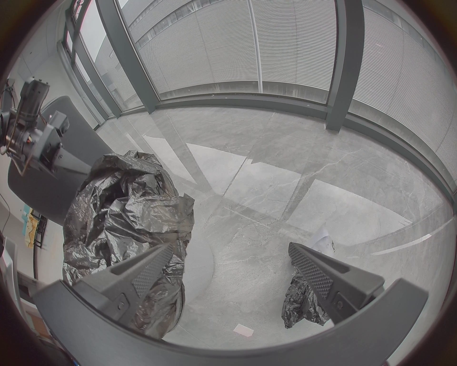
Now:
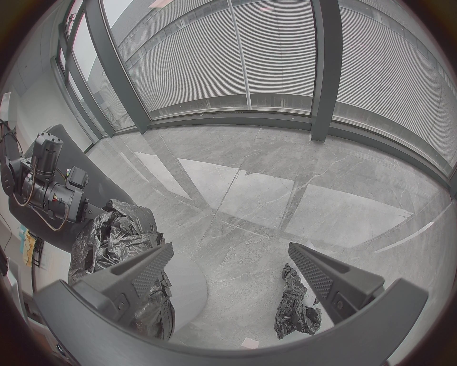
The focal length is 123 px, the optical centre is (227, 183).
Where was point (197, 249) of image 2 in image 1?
[203, 228]
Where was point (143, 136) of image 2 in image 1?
[150, 116]
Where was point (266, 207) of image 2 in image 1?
[278, 189]
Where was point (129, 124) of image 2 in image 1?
[137, 104]
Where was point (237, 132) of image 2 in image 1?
[249, 114]
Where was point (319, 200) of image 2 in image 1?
[331, 188]
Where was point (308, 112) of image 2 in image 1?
[324, 102]
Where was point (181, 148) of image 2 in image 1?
[191, 127]
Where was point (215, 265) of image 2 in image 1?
[221, 246]
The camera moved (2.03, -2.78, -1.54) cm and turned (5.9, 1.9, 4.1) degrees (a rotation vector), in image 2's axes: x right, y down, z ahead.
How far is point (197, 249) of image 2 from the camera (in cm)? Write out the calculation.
Match in image 1: (203, 228)
Lens distortion: too large to triangulate
Depth by eye ~ 32.0 cm
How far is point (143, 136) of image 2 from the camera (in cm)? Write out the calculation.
Match in image 1: (150, 116)
Lens distortion: too large to triangulate
Depth by eye ~ 102.9 cm
